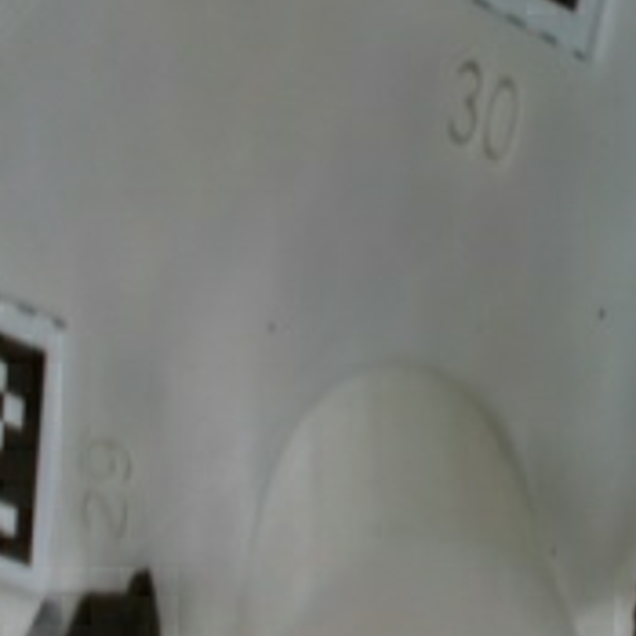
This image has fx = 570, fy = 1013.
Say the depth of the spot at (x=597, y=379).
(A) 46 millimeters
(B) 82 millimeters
(B)
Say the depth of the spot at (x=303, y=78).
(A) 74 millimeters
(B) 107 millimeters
(A)
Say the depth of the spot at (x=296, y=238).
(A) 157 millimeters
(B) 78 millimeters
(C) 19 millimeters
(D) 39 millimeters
(B)
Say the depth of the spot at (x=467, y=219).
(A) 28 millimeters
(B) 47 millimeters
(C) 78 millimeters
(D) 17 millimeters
(C)
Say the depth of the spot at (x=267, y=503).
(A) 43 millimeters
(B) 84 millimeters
(B)
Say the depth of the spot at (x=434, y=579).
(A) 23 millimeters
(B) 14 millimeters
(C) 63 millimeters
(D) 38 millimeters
(C)
